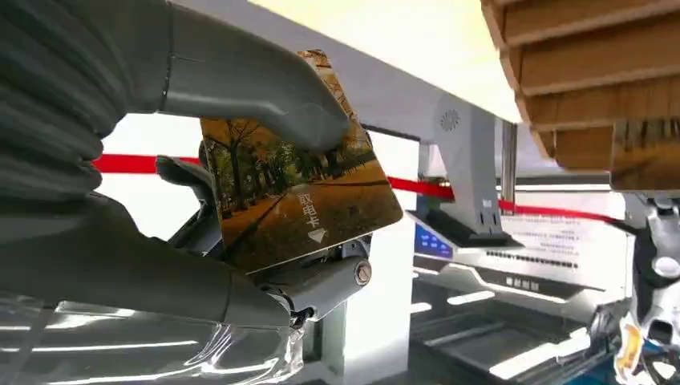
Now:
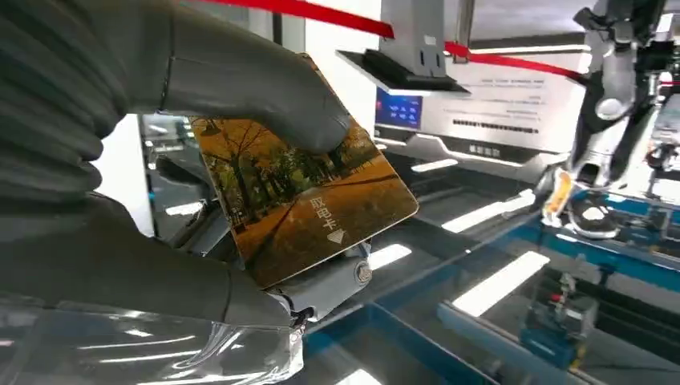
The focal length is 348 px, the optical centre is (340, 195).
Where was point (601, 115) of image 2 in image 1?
[659, 271]
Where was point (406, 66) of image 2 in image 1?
[469, 227]
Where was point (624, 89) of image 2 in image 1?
[675, 249]
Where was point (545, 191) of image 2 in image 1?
[601, 334]
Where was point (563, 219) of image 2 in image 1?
[638, 375]
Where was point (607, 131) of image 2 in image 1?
[670, 288]
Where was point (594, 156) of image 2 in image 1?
[662, 312]
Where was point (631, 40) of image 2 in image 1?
[672, 205]
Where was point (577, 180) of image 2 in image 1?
[649, 337]
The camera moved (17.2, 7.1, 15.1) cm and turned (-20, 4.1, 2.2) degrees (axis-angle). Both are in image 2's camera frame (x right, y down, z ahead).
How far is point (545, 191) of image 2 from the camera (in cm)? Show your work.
Same point in image 1: (601, 334)
Lens distortion: small
With the camera's turn undone = (601, 334) rotated by (20, -4.1, -2.2) degrees = (551, 194)
Parallax in x = 551 - 545 = 6 px, too small to triangulate
Depth by eye: about 468.9 cm
